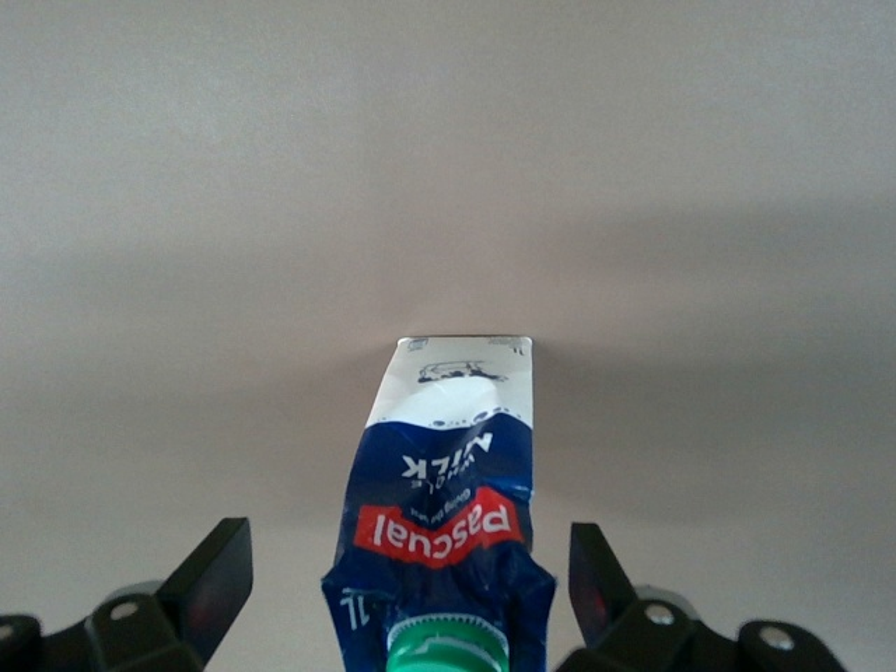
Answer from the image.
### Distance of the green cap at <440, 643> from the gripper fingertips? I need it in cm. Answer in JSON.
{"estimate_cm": 3.9}

